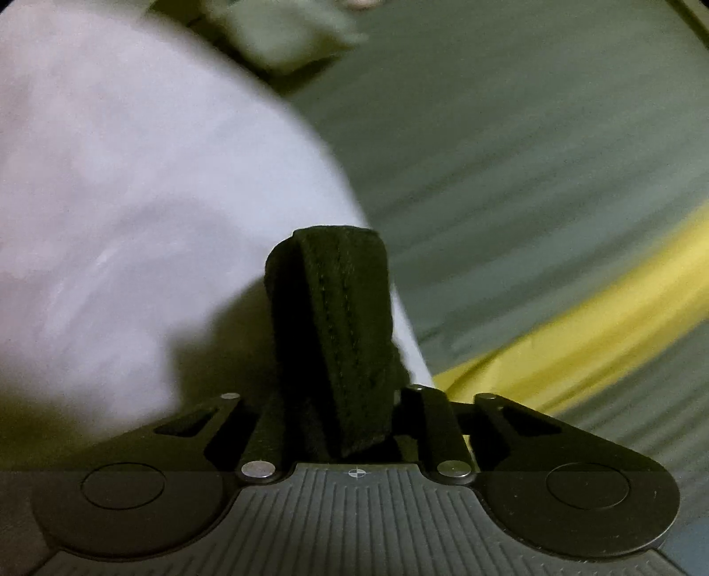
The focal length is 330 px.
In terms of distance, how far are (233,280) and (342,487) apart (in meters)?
0.140

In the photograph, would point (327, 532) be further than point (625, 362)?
No

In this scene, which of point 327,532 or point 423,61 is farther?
point 423,61

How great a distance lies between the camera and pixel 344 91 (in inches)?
46.10

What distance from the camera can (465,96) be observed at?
3.356ft

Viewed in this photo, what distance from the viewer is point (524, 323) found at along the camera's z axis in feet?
3.265

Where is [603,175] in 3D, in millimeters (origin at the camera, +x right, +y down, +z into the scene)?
(846, -416, 870)

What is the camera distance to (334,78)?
1180 millimetres

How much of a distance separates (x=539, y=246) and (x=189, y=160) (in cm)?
106.2

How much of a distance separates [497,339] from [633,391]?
66.0 cm

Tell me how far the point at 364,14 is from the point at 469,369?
5.113 ft

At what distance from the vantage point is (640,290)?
0.863 metres

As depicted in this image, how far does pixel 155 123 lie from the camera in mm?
162

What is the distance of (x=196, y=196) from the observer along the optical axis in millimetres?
175

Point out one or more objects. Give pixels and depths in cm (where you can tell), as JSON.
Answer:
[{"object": "pants", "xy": [341, 328]}, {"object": "pale lilac sheet", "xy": [132, 186], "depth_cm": 13.5}]

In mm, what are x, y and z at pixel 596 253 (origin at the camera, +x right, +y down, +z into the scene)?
(796, -142, 908)

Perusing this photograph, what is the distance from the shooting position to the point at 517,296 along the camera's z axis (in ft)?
3.303
